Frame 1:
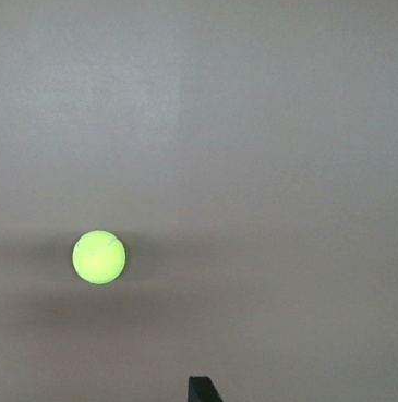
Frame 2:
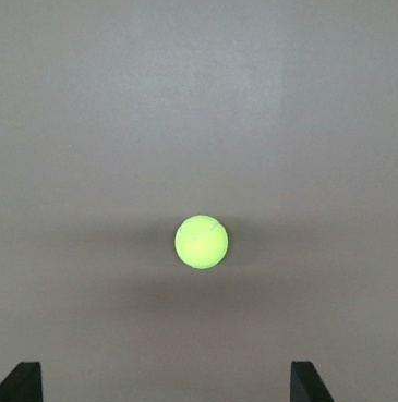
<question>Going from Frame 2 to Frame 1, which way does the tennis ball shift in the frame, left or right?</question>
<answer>left</answer>
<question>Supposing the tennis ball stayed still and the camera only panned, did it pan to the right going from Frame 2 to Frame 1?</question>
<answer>yes</answer>
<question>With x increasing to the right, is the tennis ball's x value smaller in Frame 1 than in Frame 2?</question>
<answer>yes</answer>
